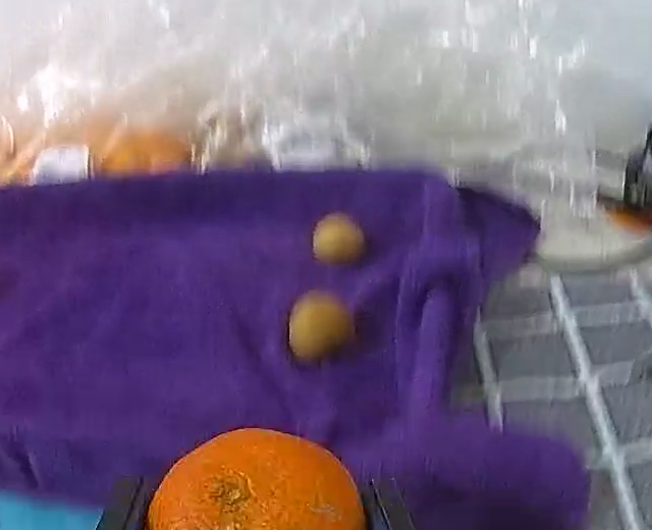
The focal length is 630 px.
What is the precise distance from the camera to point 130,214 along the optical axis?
37.0cm

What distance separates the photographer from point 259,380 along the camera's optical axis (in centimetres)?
25.0

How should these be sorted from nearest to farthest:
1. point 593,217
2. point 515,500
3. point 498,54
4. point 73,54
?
point 515,500 → point 593,217 → point 498,54 → point 73,54

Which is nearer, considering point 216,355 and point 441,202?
point 216,355

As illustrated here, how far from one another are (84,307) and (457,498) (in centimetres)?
21.8

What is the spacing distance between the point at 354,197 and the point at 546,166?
0.138 metres

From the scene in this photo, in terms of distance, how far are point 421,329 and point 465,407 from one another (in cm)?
3.6

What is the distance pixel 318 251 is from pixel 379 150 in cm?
9.9

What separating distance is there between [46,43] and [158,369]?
0.295 meters

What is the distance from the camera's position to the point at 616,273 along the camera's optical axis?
299 millimetres

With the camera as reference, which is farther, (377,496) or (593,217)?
(593,217)

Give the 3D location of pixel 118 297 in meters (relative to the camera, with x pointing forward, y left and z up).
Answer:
(0.316, 0.108, -0.016)

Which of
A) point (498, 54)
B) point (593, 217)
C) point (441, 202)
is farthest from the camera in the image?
point (498, 54)

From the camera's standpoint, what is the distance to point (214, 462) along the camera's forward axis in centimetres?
10.1

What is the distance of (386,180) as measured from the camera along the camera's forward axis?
1.110 ft

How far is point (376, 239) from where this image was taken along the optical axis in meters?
0.330

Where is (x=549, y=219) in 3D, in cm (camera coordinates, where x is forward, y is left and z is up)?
(35.3, -13.1, 2.9)

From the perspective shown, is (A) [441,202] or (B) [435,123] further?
(B) [435,123]

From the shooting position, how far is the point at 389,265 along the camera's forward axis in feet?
1.020

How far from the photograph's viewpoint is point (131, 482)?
10.4 centimetres

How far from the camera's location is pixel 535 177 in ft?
1.255

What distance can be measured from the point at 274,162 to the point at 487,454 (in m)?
0.245

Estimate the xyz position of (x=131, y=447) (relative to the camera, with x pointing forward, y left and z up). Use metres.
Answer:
(0.189, 0.062, -0.058)
